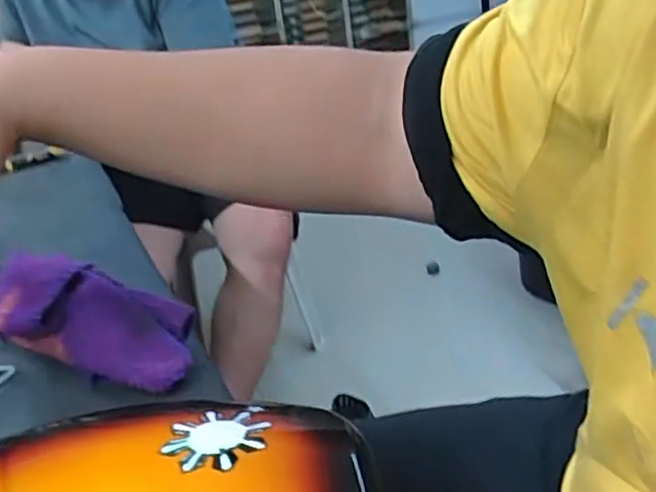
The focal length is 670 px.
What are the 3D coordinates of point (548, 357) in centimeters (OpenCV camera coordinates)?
(47.3, 23.9, 141.0)

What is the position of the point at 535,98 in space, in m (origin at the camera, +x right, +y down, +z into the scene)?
(0.102, -0.072, 0.323)

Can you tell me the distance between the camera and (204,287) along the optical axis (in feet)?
5.106

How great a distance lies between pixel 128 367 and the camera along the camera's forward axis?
463 mm

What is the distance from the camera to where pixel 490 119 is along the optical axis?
0.349 meters

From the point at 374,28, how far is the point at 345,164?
86.48 inches

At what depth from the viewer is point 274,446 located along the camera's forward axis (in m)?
0.345

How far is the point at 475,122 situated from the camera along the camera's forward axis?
0.355 meters

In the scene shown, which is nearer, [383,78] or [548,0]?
[548,0]

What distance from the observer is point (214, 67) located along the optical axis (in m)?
0.441

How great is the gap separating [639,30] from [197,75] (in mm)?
273

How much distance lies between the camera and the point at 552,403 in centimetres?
62.1

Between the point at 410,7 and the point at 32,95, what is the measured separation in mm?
2462

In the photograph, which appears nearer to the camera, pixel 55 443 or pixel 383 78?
pixel 55 443

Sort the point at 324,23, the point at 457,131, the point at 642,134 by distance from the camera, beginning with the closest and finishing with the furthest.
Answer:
the point at 642,134 → the point at 457,131 → the point at 324,23

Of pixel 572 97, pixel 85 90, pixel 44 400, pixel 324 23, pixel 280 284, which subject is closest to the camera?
pixel 572 97

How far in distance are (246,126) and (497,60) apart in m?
0.174

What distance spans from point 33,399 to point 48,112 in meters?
0.208

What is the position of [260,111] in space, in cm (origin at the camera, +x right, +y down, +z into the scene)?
(-4.4, -8.8, 44.3)

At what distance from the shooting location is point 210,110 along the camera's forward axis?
0.439m

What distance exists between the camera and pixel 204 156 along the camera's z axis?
1.454 ft

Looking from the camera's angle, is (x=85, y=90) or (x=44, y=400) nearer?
(x=85, y=90)

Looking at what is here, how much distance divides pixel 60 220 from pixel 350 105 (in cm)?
42.9
